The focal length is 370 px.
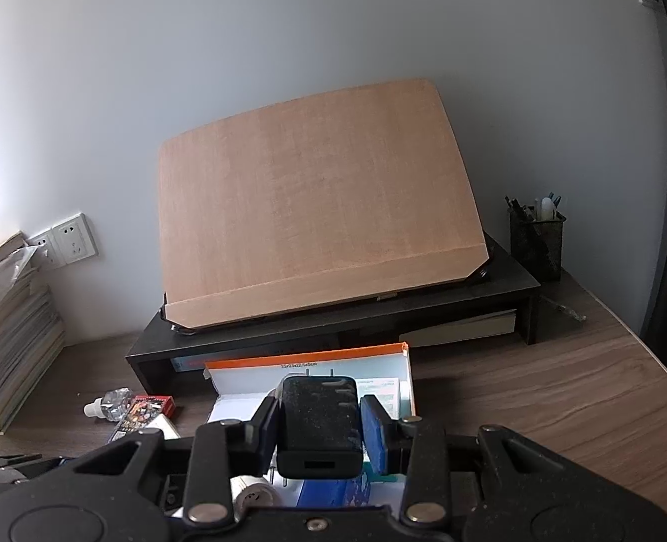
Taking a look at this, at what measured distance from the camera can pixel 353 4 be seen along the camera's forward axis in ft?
1.417

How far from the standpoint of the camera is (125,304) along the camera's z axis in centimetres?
61.2

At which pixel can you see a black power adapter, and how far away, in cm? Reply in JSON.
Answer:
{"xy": [318, 425], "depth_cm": 12.2}

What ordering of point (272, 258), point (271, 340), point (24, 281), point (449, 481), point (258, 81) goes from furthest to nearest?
point (24, 281) → point (258, 81) → point (272, 258) → point (271, 340) → point (449, 481)

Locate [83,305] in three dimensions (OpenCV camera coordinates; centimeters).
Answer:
(-48.7, 5.3, 61.4)

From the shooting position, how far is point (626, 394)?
276 millimetres

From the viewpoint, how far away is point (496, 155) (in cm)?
51.2

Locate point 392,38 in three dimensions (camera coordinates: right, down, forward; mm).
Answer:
(85, -331, 451)

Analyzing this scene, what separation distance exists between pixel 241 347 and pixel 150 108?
1.295 feet

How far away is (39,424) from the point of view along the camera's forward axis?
409 millimetres

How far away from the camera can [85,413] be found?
420 millimetres

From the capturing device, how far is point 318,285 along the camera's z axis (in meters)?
0.395

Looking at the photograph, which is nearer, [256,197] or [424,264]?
[424,264]

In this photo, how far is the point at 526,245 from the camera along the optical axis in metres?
0.492

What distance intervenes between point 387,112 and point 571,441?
1.350 feet

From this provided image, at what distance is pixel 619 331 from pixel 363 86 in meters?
0.447

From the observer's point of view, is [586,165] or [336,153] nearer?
[336,153]

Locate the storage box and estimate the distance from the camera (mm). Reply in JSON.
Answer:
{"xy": [315, 360], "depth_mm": 377}

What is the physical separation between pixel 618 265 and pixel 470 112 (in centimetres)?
41.6

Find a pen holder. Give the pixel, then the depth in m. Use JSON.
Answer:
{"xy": [538, 240], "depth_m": 0.478}
